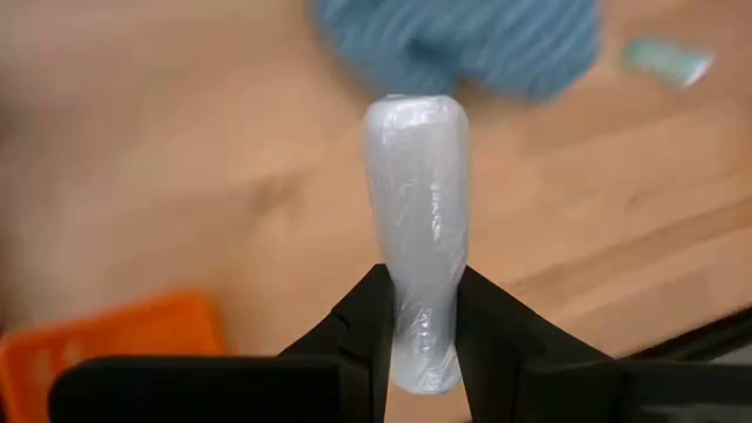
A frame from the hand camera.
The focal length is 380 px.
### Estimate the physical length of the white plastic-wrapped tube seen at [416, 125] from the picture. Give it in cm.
My estimate is 7.9 centimeters.

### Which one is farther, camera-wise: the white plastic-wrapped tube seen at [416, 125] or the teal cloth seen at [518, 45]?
The teal cloth is further.

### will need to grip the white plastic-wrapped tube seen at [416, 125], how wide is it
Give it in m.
Approximately 0.023 meters.

